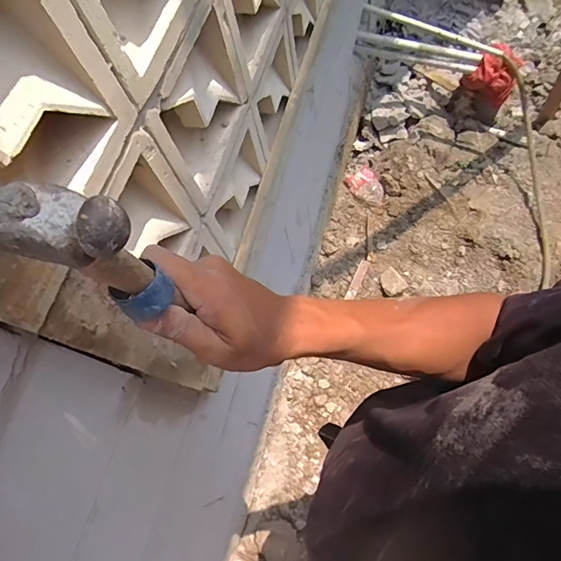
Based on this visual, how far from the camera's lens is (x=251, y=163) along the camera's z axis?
73.8 cm

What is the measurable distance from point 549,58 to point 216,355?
7.134 ft

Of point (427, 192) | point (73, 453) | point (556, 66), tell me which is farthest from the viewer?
point (556, 66)

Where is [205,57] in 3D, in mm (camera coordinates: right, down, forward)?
(-88, -264, 508)

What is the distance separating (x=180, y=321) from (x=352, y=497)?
209 mm

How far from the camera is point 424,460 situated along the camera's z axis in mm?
276

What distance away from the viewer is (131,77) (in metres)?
0.361

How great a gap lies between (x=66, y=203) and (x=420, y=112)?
5.565ft

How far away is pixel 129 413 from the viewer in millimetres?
487

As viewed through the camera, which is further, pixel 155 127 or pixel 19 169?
pixel 155 127

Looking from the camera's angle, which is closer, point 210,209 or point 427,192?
point 210,209

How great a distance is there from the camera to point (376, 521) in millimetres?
296

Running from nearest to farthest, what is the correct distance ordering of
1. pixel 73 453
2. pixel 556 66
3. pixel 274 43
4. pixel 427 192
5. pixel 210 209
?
pixel 73 453 < pixel 210 209 < pixel 274 43 < pixel 427 192 < pixel 556 66

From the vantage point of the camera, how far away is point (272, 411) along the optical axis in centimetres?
137.3

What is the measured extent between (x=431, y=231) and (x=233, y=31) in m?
1.171

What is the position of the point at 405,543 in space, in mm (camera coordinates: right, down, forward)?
(68, 143, 242)

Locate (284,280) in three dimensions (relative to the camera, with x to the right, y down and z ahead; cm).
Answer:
(1.3, -0.3, 124.6)

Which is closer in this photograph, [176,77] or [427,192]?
[176,77]

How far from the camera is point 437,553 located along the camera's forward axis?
21.3 centimetres

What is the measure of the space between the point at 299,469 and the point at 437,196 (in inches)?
40.97

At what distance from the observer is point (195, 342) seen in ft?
0.974

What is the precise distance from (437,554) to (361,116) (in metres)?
1.700

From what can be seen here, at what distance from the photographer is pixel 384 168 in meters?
1.631
